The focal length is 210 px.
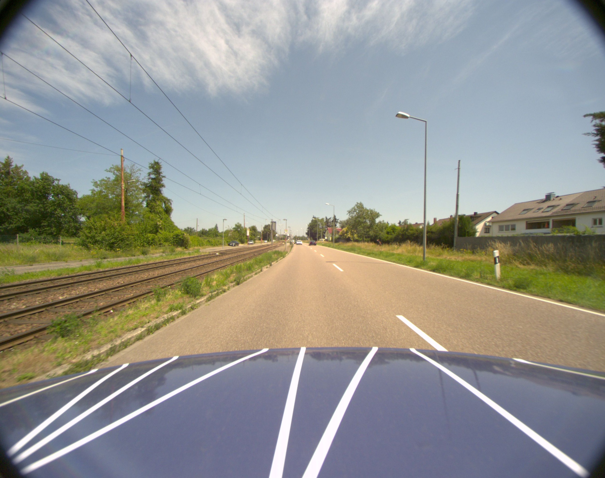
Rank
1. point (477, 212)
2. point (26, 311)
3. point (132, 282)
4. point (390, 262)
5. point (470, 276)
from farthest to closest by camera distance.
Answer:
point (477, 212) → point (390, 262) → point (132, 282) → point (470, 276) → point (26, 311)

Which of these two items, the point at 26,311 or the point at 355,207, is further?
the point at 355,207

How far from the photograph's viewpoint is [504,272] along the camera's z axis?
910cm

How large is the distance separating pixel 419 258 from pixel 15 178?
72.9 m

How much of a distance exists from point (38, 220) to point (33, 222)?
6.75 meters

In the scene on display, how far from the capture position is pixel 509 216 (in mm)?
46443

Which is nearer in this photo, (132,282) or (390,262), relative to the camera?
(132,282)

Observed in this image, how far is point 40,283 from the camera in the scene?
8.26 metres

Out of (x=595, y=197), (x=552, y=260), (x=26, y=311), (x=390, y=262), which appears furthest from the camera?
(x=595, y=197)

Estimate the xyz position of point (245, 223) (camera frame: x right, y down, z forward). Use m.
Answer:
(-21.96, -6.64, 79.94)

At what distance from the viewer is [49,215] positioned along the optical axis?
41975mm

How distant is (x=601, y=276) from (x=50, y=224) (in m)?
69.1

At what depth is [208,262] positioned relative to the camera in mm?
16153

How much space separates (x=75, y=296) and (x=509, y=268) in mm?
17462

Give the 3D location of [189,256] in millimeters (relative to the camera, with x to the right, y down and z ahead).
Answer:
(-10747, 1378, 19949)

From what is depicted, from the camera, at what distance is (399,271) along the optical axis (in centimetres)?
1082

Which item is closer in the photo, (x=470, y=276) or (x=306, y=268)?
(x=470, y=276)

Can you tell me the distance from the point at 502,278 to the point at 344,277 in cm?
531

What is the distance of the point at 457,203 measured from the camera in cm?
2371

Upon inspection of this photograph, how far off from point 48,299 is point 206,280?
4219 mm

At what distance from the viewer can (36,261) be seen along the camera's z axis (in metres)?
14.2

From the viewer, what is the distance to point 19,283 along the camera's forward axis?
26.0 feet

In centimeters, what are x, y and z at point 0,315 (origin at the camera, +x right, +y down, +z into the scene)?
(-695, 171, 487)
